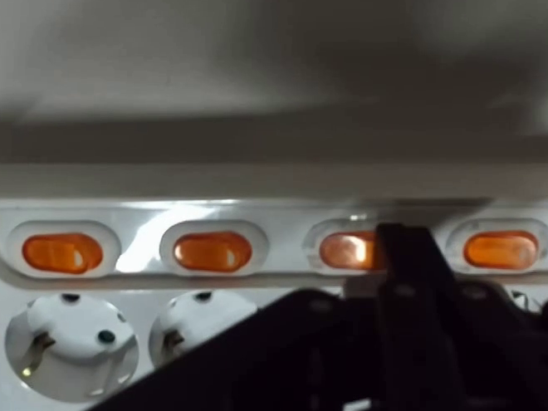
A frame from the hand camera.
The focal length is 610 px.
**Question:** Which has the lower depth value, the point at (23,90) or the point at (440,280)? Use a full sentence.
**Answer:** Out of the point at (23,90) and the point at (440,280), closest to the camera is the point at (440,280).

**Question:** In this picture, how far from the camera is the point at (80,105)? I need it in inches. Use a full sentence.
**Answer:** From the viewpoint of this photo, the point at (80,105) is 7.6 inches away.

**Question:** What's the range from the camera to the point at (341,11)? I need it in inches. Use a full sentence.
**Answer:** The distance from the camera to the point at (341,11) is 7.2 inches.

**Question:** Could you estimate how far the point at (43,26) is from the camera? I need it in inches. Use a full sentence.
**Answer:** From the look of it, the point at (43,26) is 7.2 inches from the camera.

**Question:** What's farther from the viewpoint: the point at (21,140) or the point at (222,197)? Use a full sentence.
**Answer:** Between the point at (21,140) and the point at (222,197), the greater distance from the camera belongs to the point at (21,140).

